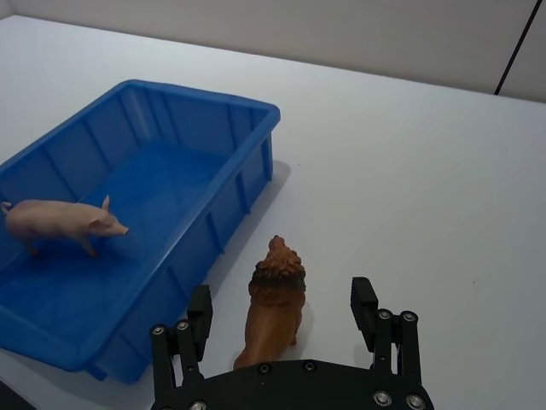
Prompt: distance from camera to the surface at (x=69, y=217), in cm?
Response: Roughly 24.7 cm.

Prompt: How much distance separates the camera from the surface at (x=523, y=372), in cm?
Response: Roughly 20.4 cm.

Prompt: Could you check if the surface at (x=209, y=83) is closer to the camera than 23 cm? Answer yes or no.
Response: No.

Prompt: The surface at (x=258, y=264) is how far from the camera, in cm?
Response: Roughly 19.8 cm.

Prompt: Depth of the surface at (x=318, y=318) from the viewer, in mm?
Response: Roughly 236 mm.

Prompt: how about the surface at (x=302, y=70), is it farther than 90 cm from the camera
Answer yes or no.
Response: No.

